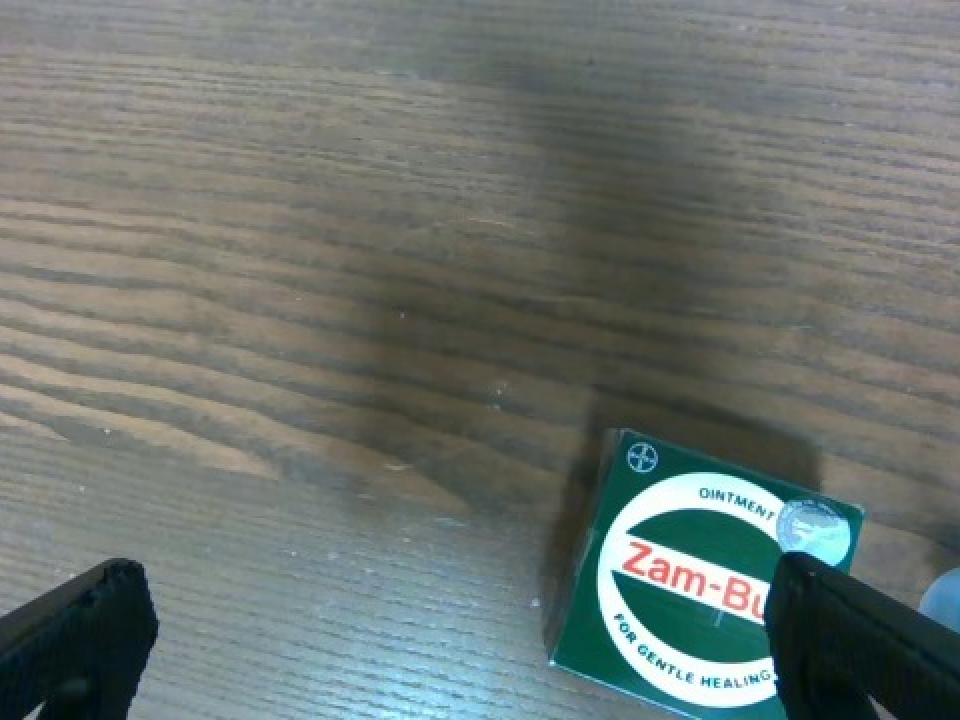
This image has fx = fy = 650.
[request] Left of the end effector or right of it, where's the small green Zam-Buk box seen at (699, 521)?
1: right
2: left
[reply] 1
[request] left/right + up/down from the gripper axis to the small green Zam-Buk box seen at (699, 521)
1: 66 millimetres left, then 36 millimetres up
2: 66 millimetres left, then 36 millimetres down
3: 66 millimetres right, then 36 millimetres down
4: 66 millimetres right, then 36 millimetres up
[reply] 3
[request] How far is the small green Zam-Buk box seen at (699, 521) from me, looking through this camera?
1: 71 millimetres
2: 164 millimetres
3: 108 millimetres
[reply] 2
